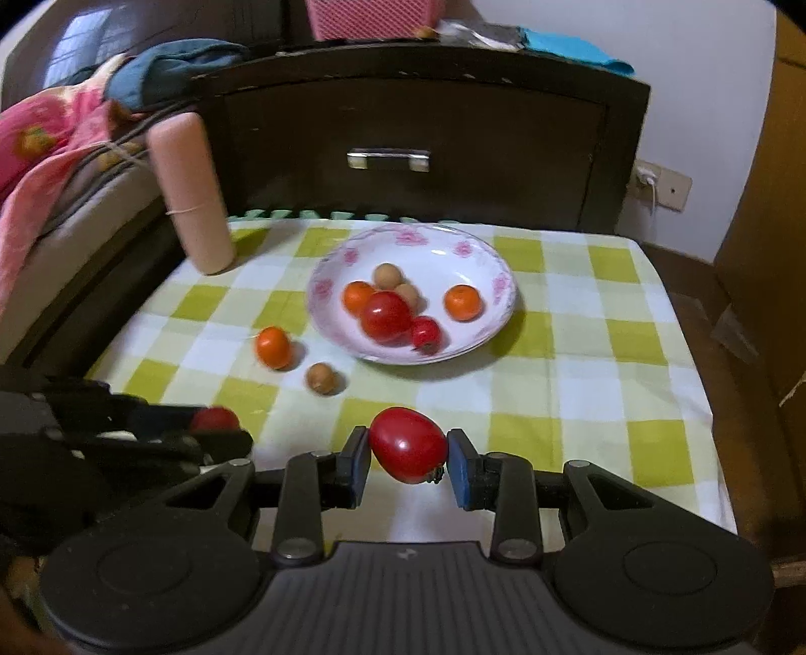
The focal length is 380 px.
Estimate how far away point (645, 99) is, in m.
0.257
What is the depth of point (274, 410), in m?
0.279
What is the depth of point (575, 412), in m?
0.264
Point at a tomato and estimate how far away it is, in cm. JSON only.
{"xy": [426, 335], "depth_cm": 28.4}
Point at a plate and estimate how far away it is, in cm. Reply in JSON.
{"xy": [438, 258], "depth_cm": 37.1}
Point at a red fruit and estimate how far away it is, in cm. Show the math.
Location: (407, 442)
Edge pixels: (373, 419), (437, 467)
Apparent size = sqrt((437 - 373)^2 + (467 - 419)^2) = 80 px
Actual size: about 3.0 cm
Distance from the camera = focal length * actual size / apparent size = 380 * 3.0 / 80 = 14.2 cm
